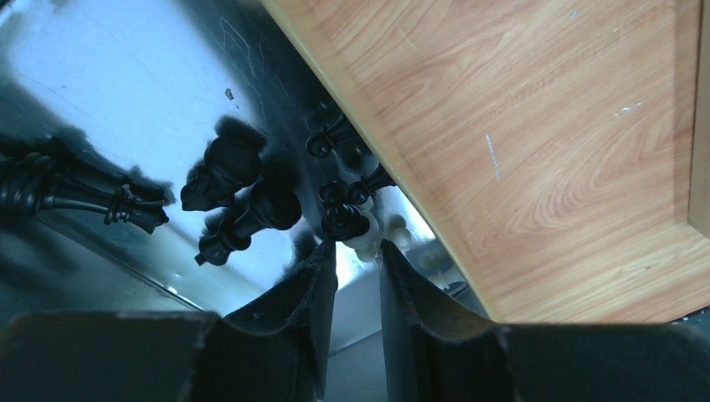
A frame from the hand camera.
the tin near (126, 84) or the black pawn near (342, 221) closer to fingers
a. the black pawn
b. the tin
Answer: a
